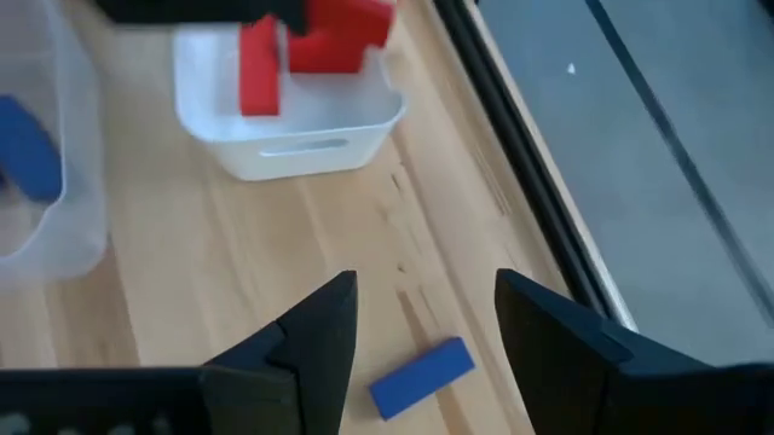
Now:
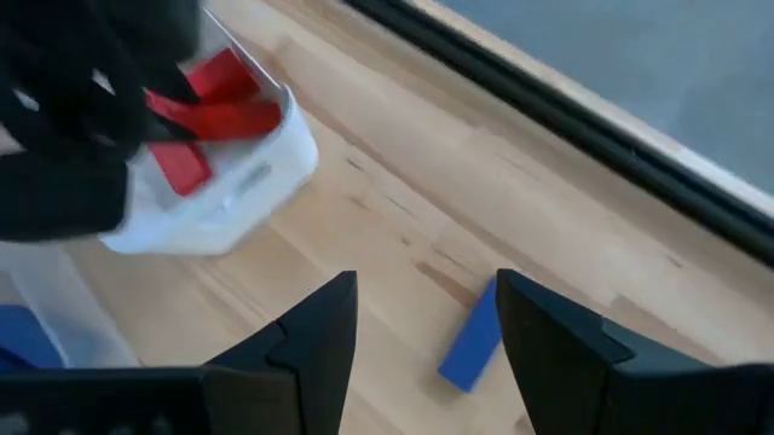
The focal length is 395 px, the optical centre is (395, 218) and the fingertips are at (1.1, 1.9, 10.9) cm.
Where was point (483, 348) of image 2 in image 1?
[420, 389]
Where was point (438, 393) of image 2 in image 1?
[360, 412]
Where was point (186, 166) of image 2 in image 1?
[261, 91]
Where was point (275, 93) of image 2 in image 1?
[382, 90]
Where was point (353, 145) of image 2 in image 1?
[404, 167]
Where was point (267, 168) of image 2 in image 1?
[343, 143]
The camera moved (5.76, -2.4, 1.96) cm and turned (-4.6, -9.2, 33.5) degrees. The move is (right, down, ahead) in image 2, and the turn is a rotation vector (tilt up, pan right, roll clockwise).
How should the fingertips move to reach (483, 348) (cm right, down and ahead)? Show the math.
In image 1: (420, 389)
Lens distortion: small
With the camera's turn undone = (420, 389) rotated by (4.6, 9.2, -33.5) degrees = (563, 300)
Shift in x = 563 - 483 = 80 px
Pixels from centre = 563 - 395 = 168 px
Depth = (focal length * move right - pixels from centre * move ahead) / shift = (395 * 5.76 - 168 * 1.96) / 80 = (2275.2 - 329.28) / 80 = 1945.92 / 80 = 24.3 cm
Right of the camera = (x - centre x) * depth / focal length = (483 - 395) * 24.3 / 395 = 5.4 cm
Down from the camera = (y - centre y) * depth / focal length = (348 - 218) * 24.3 / 395 = 8.0 cm
From the fingertips = (right, down, depth) - fingertips = (5.4, 8.0, 24.3) - (1.1, 1.9, 10.9) = (4.3, 6.1, 13.4) cm
Between the fingers? no
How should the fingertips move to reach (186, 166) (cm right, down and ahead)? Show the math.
In image 1: (261, 91)
Lens distortion: small
With the camera's turn undone = (261, 91) rotated by (4.6, 9.2, -33.5) degrees = (269, 140)
Shift in x = 269 - 186 = 83 px
Pixels from centre = 269 - 395 = -126 px
Depth = (focal length * move right - pixels from centre * move ahead) / shift = (395 * 5.76 - (-126) * 1.96) / 83 = (2275.2 - (-246.96)) / 83 = 2522.16 / 83 = 30.4 cm
Right of the camera ≈ -16.2 cm
Down from the camera ≈ -4.1 cm
From the fingertips = (right, down, depth) - fingertips = (-16.2, -4.1, 30.4) - (1.1, 1.9, 10.9) = (-17.3, -6.0, 19.5) cm
Between the fingers? no
